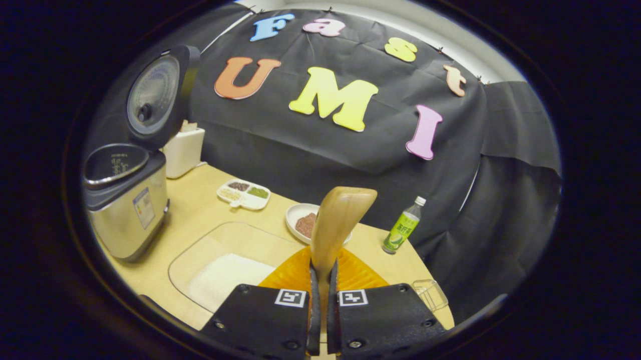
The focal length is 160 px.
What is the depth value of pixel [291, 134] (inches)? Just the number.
25.8
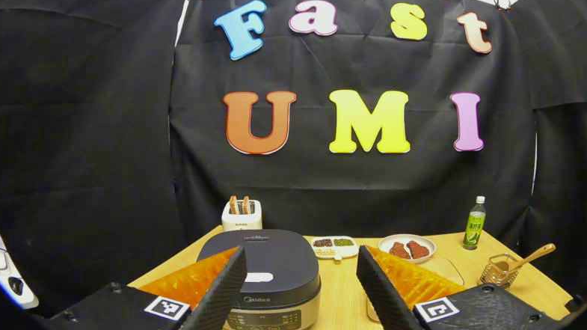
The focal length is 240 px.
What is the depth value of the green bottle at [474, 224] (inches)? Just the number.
22.6
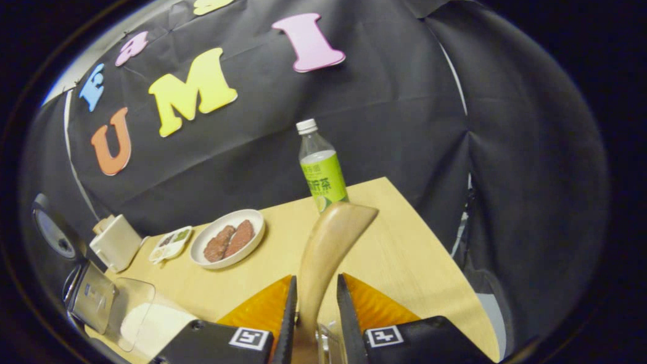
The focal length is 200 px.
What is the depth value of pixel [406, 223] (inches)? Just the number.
12.0
